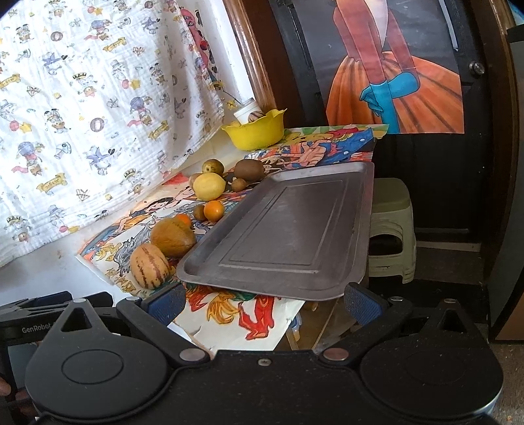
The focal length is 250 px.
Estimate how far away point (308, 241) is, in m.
0.265
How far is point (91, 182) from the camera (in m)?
0.434
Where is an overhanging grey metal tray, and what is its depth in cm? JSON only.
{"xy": [295, 238], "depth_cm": 27.7}
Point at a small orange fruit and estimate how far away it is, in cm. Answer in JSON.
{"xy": [213, 210], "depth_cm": 37.3}
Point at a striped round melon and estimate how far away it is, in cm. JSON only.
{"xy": [150, 266], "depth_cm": 25.2}
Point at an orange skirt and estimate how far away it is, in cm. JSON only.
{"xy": [432, 110], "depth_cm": 69.7}
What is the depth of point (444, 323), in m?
0.066
